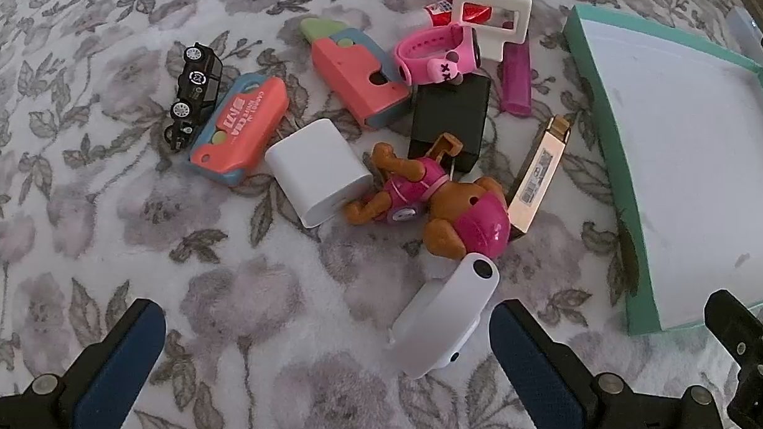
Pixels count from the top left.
If this image were rotated a full 360 degrees, on which side of the pink watch would the black toy car be, right or left? -> Left.
In this photo, which way should my eyes move to go from the black toy car to the white charger block at pixel (x=315, y=165), right or left? -> Right.
